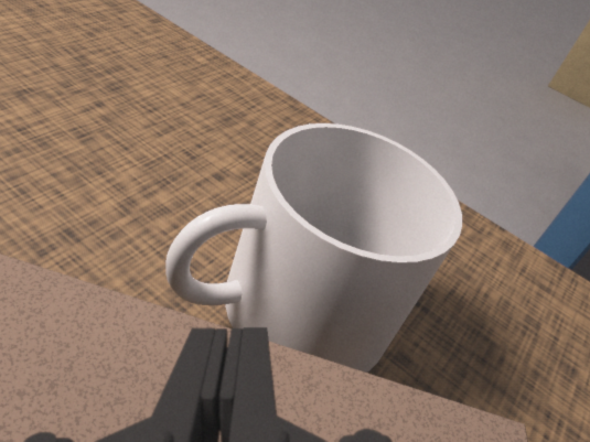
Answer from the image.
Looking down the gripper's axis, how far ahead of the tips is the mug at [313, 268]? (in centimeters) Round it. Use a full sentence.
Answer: The along-axis distance from the fingertips to the mug at [313, 268] works out to 9 cm.
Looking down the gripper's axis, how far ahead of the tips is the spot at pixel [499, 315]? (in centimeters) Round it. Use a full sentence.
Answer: The along-axis distance from the fingertips to the spot at pixel [499, 315] works out to 19 cm.
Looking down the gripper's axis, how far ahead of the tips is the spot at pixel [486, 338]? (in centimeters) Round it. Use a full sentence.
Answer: The along-axis distance from the fingertips to the spot at pixel [486, 338] works out to 17 cm.
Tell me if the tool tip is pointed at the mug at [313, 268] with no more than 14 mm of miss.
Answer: no
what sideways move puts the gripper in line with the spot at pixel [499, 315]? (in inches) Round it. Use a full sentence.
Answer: With respect to the gripper tips, the lateral displacement of the spot at pixel [499, 315] is 5 in right.
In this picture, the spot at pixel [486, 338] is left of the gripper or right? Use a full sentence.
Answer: Compared with the jaws, the spot at pixel [486, 338] is off to the right.
